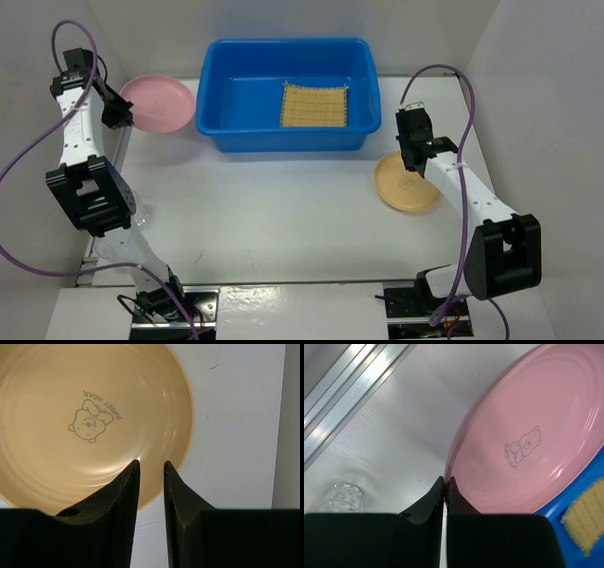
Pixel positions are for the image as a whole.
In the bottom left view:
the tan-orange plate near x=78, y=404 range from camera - 240 millimetres
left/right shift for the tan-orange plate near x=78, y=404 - Left 73 millimetres
